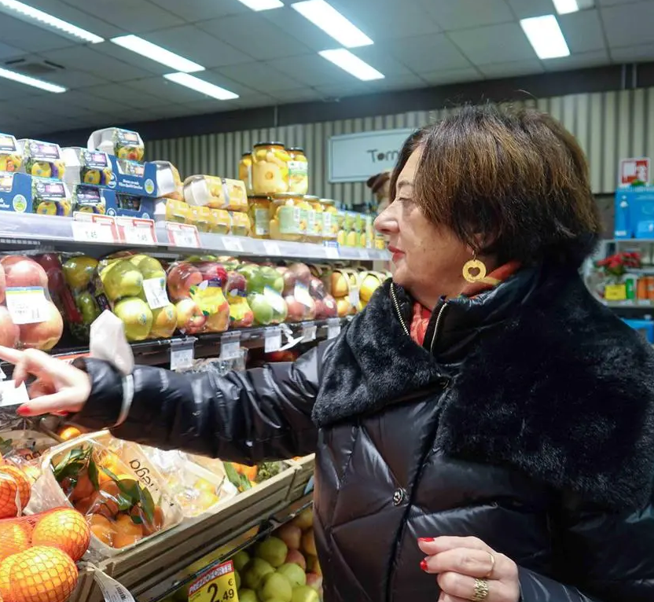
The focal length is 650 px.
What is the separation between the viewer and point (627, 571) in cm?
93

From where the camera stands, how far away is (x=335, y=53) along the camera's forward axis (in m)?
6.51

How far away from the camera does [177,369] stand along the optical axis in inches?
79.8

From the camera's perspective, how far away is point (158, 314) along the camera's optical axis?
180cm

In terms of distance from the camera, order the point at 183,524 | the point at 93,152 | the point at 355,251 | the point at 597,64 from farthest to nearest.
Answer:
the point at 597,64 > the point at 355,251 > the point at 93,152 > the point at 183,524

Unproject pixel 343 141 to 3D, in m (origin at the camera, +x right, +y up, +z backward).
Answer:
(0.20, 1.89, -7.69)

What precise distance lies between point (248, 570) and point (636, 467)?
1546 mm

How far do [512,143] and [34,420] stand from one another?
141 centimetres

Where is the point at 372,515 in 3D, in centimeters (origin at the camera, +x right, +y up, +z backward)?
(8, -36, -107)

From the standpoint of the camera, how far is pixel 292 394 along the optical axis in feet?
4.29

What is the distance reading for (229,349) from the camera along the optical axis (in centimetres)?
207

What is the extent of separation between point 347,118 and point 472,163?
7.54 m

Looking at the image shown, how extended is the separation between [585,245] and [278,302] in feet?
4.65

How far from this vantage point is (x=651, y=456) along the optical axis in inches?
36.0

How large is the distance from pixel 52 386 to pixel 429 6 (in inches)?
200

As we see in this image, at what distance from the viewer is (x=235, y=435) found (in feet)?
4.24

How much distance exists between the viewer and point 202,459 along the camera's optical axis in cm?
188

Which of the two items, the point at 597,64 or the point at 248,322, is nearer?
the point at 248,322

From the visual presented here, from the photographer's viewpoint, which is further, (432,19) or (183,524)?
(432,19)

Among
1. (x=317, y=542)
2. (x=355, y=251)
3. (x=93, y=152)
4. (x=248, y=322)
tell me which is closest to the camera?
(x=317, y=542)

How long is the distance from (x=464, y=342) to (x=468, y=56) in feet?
20.4

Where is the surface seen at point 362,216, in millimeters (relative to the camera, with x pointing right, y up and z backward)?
(184, 435, -3327)

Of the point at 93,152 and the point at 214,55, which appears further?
the point at 214,55
